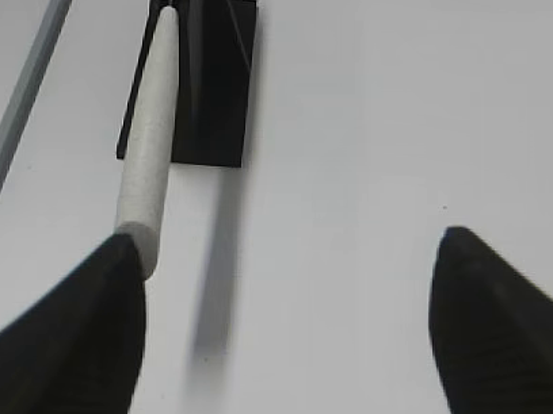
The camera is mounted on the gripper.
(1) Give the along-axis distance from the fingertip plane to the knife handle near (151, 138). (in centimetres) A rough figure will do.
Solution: Approx. 15 cm.
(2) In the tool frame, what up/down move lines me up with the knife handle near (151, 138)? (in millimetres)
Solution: Down 37 mm.
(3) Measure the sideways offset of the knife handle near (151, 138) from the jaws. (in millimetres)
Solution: Left 55 mm.
